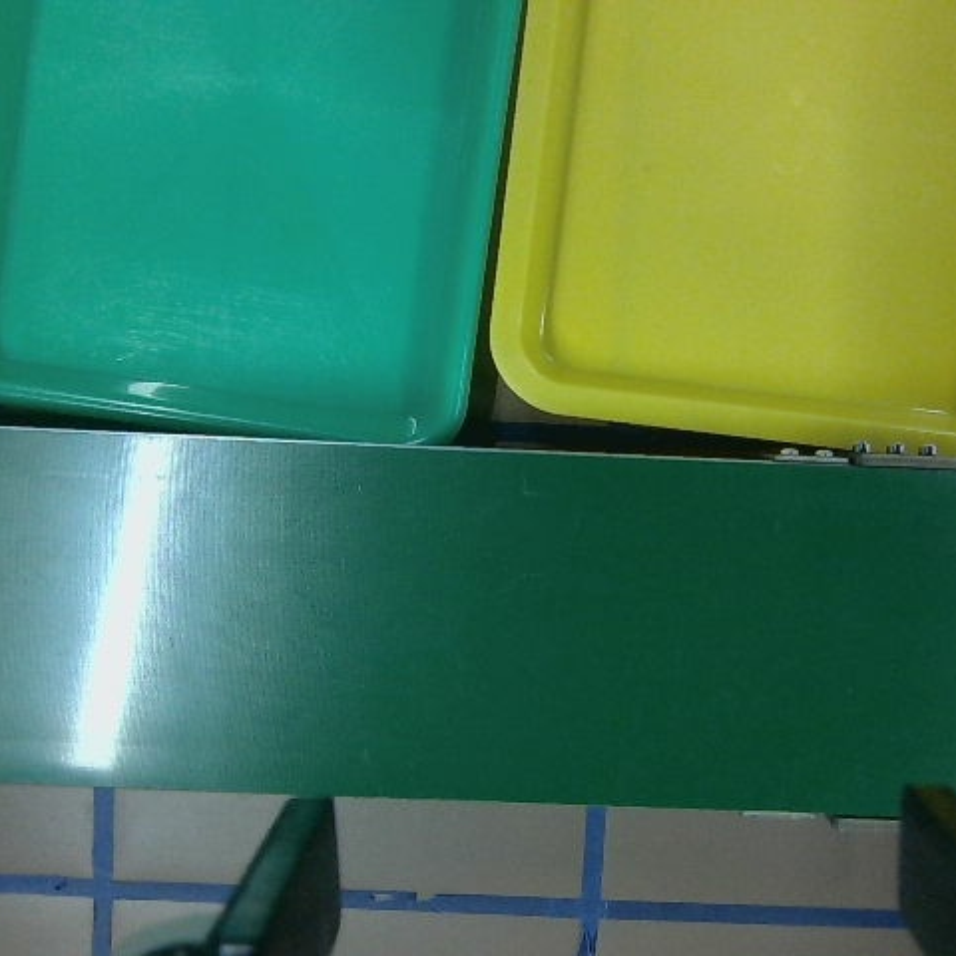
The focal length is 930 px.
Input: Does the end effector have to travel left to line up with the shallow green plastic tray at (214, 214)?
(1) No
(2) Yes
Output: (2) Yes
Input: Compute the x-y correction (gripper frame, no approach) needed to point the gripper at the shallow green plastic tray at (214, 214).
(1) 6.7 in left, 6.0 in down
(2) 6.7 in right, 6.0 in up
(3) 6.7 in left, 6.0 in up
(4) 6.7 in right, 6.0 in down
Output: (3) 6.7 in left, 6.0 in up
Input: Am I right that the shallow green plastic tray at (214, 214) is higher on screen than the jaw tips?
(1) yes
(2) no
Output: (1) yes
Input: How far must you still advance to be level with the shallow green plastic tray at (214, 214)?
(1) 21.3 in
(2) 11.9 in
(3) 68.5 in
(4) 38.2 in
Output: (2) 11.9 in
